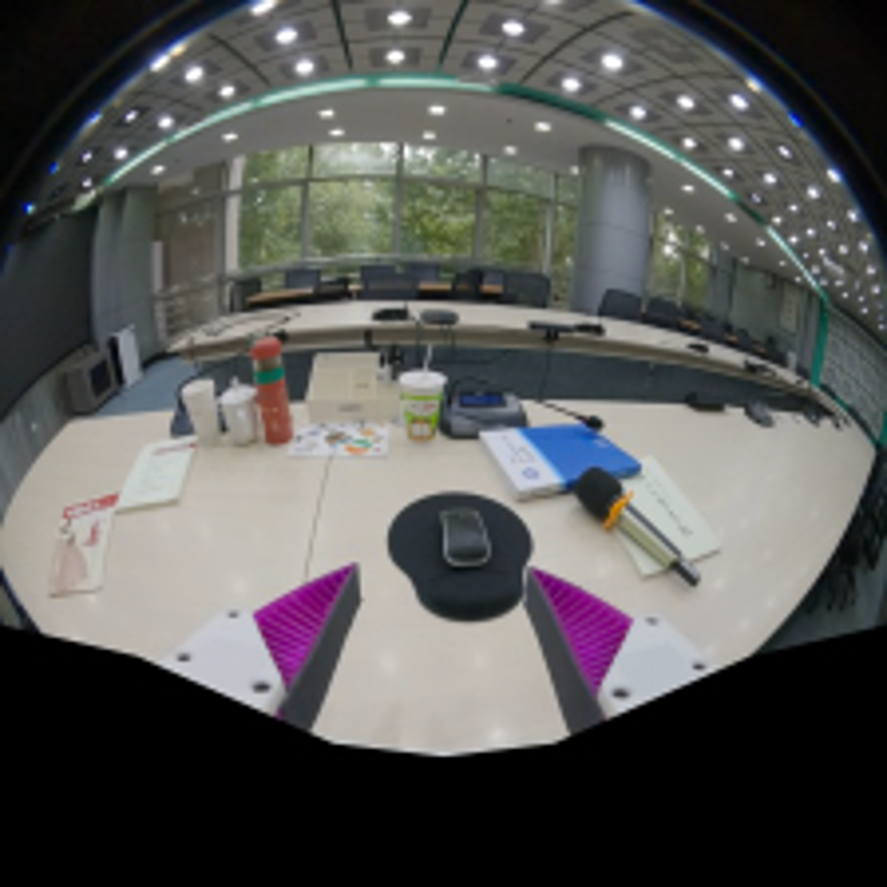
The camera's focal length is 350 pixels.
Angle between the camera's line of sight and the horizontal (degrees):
31 degrees
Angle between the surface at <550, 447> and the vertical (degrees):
88 degrees
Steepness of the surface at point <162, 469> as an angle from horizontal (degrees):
0 degrees
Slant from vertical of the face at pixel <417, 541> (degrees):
89 degrees
